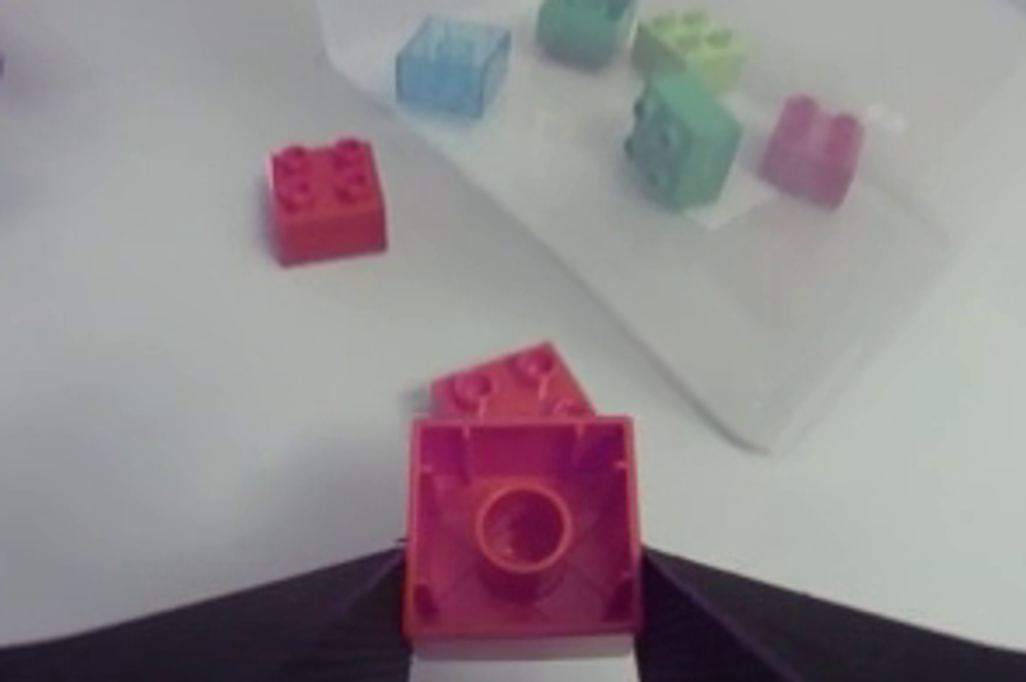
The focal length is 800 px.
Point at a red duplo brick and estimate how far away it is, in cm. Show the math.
Pixel: (330, 218)
Opposite edges: (271, 209), (379, 192)
Size in pixels = √((379 - 271)² + (209 - 192)²) = 109 px
Real size ≈ 3.1 cm
Distance = focal length × real size / size in pixels = 800 × 3.1 / 109 = 22.8 cm
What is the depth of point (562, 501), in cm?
10.2
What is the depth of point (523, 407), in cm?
18.1
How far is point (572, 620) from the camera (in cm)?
9.8
